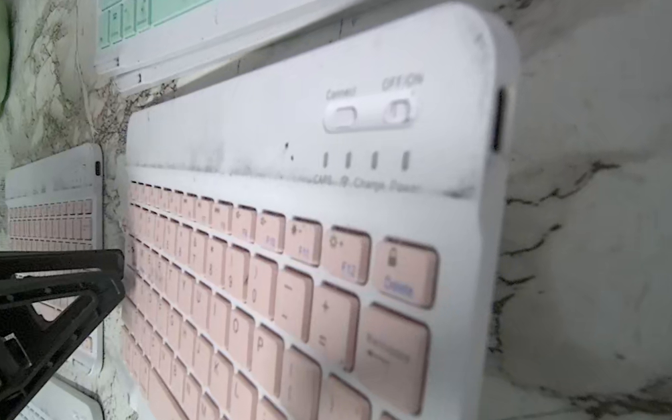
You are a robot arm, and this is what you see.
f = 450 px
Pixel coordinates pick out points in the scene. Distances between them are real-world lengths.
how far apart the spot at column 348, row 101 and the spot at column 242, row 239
About 54 mm.

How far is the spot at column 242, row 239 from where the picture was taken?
About 127 mm.

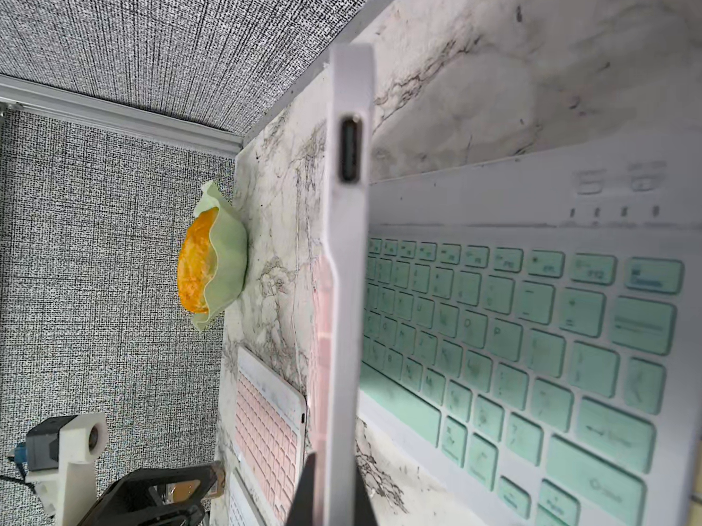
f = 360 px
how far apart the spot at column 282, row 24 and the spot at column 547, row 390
About 416 mm.

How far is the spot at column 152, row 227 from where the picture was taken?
About 697 mm.

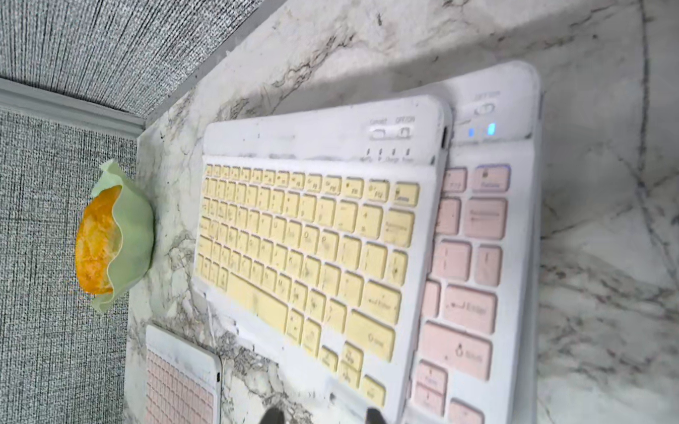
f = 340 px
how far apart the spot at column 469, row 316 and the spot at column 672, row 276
About 64 mm.

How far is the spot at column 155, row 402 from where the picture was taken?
About 464 mm.

